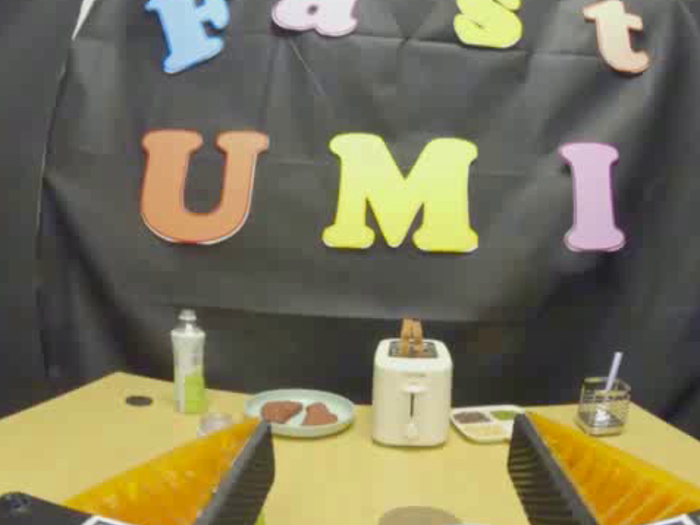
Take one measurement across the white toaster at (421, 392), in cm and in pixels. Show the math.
True span ≈ 12.2 cm
Edges: (373, 391), (451, 394)
Span in the image = √((451 - 373)² + (394 - 391)²) = 78 px
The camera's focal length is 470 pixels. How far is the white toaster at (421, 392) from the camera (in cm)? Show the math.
Depth = focal length × true span / span in the image = 470 × 12.2 / 78 = 73.5 cm
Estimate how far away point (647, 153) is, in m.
1.090
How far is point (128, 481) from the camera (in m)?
0.085
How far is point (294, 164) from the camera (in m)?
1.042
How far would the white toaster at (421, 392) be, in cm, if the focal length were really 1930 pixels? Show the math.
Depth = focal length × true span / span in the image = 1930 × 12.2 / 78 = 301.9 cm
